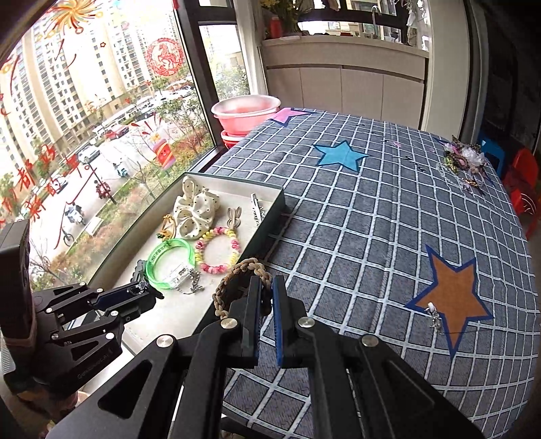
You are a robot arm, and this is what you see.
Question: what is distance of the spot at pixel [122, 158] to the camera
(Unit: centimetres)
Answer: 77 cm

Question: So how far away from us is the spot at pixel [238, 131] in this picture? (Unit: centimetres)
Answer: 106 cm

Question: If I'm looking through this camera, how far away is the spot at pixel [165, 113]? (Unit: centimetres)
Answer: 89 cm

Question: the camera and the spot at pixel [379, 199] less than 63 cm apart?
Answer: yes

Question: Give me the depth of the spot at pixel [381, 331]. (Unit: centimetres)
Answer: 18 cm

